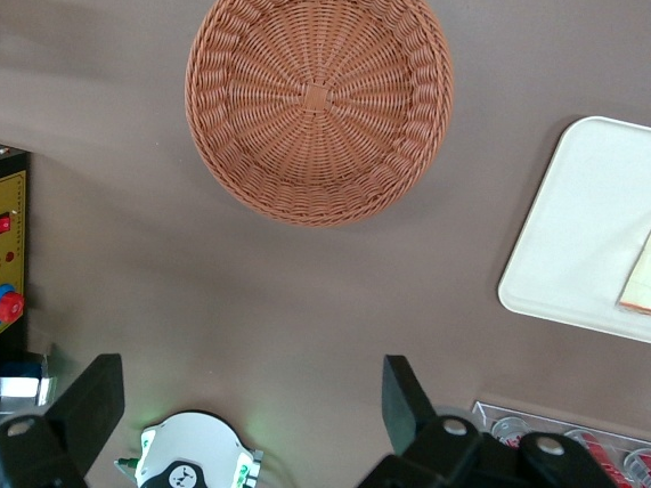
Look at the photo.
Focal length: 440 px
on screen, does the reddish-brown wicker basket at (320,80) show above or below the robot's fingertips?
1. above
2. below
1
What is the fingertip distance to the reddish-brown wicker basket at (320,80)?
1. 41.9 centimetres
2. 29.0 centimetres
1
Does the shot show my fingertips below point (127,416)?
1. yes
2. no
2
